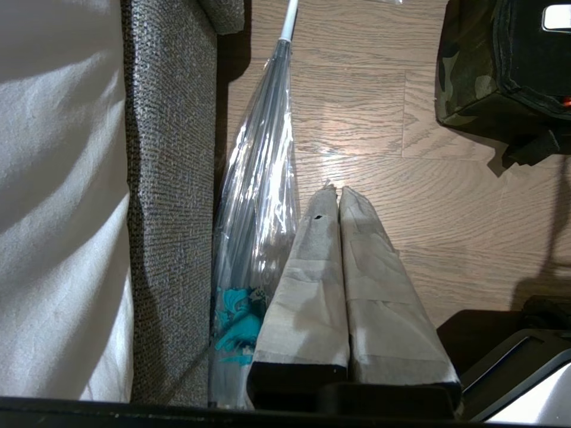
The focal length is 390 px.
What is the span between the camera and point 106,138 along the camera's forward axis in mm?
233

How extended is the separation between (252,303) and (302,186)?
0.19 metres

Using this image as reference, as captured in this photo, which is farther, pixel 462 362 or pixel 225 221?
pixel 462 362

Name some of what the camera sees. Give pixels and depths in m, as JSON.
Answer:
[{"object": "umbrella", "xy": [261, 178], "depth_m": 0.544}]

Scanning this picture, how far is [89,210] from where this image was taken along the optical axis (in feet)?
0.71

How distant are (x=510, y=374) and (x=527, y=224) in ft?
0.95

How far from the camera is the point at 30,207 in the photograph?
0.555 feet

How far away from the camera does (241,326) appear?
492 millimetres

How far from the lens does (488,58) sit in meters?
0.42

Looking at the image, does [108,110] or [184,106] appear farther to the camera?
[184,106]

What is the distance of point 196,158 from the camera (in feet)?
1.28

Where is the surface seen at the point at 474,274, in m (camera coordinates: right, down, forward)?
(0.282, 0.091, 0.565)

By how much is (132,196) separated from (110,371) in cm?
11.5

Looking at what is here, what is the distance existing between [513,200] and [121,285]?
545 mm

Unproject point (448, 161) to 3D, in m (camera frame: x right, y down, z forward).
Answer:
(0.241, -0.077, 0.565)

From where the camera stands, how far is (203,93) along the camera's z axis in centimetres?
41.2

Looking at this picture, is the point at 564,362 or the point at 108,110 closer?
the point at 108,110

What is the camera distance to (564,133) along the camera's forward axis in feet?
1.47
